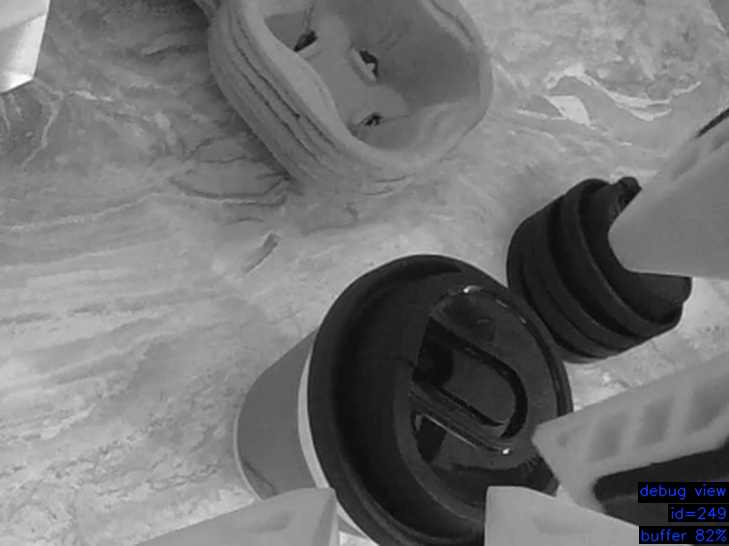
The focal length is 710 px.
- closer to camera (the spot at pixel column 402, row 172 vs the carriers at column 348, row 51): the spot at pixel column 402, row 172
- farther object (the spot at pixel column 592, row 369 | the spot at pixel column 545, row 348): the spot at pixel column 592, row 369
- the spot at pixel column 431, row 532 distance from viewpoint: 18.4 centimetres
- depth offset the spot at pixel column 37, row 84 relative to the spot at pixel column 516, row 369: 8.9 centimetres
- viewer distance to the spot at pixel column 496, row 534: 8.1 centimetres
